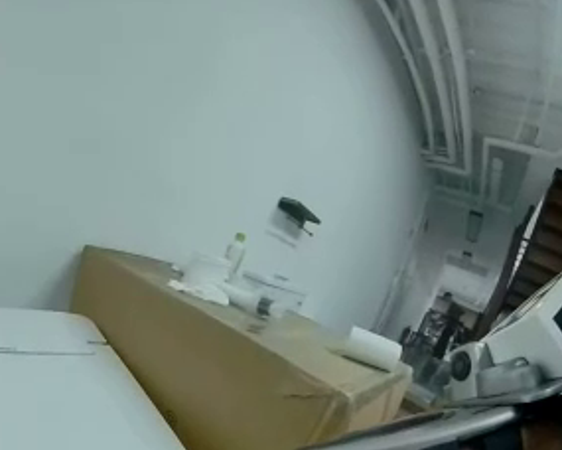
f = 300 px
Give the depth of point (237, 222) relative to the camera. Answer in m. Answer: I'd estimate 1.274 m.
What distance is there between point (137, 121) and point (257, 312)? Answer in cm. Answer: Roughly 65.7 cm in a straight line.
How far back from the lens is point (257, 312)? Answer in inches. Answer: It's roughly 27.4 in from the lens.
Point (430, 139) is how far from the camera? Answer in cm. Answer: Its depth is about 306.1 cm.
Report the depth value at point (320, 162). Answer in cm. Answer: Depth: 171.2 cm.
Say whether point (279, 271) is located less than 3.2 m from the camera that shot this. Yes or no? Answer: Yes
